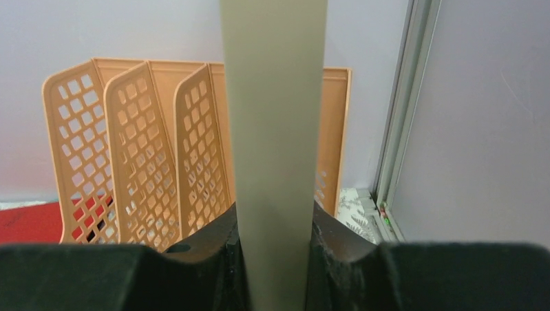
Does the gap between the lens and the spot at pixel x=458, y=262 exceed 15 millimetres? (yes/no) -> Yes
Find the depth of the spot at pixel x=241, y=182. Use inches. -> 3.1 inches
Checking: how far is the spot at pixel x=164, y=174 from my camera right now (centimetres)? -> 41.7 centimetres
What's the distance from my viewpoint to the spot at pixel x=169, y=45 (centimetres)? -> 42.8 centimetres
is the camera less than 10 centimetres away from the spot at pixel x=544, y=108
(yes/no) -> No
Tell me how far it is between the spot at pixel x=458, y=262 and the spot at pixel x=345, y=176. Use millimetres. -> 552 millimetres
